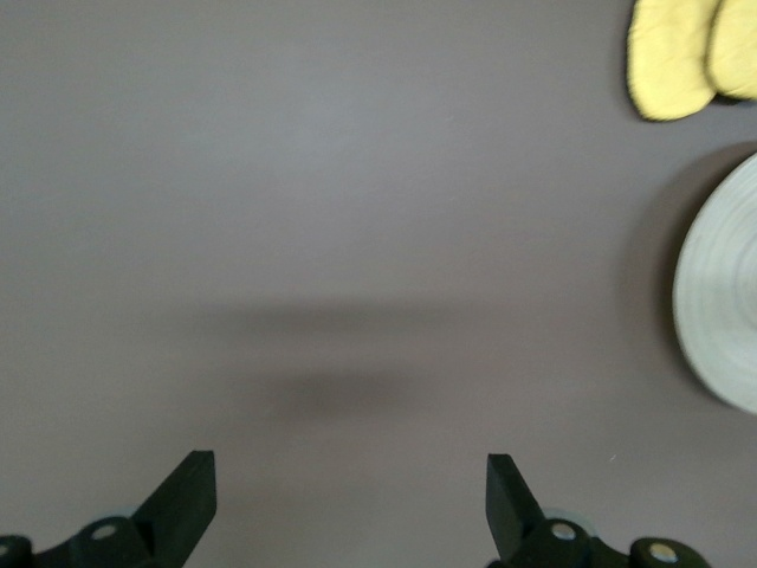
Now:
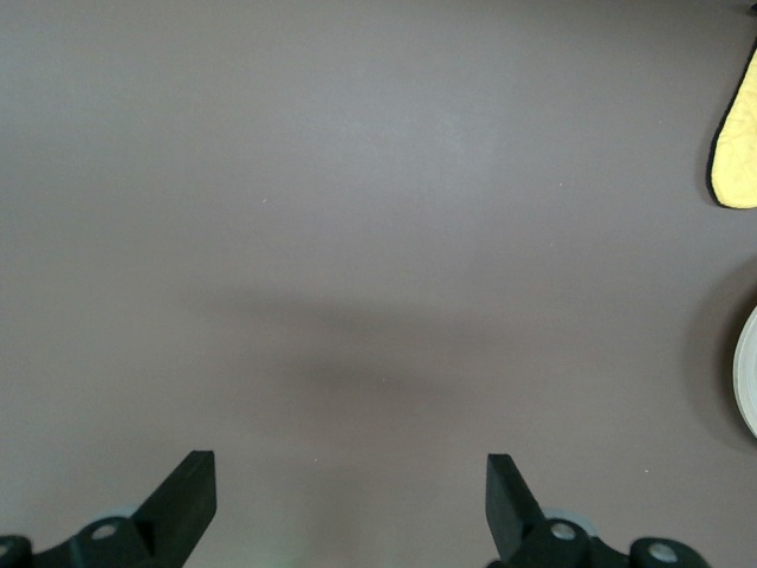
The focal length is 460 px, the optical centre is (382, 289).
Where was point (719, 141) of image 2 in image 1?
[632, 37]
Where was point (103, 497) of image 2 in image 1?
out of view
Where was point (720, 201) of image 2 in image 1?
[645, 115]
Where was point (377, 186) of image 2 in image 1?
[208, 153]
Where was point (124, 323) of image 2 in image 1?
out of view
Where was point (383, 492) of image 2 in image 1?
[297, 550]
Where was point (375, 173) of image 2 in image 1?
[201, 136]
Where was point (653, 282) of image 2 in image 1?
[583, 227]
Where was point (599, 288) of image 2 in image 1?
[519, 244]
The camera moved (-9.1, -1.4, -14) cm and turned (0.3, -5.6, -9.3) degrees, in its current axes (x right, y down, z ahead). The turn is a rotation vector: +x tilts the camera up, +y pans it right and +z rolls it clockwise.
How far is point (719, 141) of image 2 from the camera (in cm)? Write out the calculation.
Match in image 1: (632, 37)
Lens distortion: small
Corrected for the turn = (632, 37) rotated by (-0.3, 5.6, 9.3) degrees = (734, 74)
Disparity in y = 74 − 141 = -67 px
Pixels from centre = 74 − 289 = -215 px
Depth = (focal length × move down − pixels from centre × move ahead) / disparity = (460 × (-1.4) − (-215) × (-14)) / (-67) = (-644 − 3010) / (-67) = -3654 / (-67) = 54.5 cm
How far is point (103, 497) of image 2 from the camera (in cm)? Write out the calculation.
Match in image 1: out of view, so can't triangulate
Depth ≈ 66.0 cm
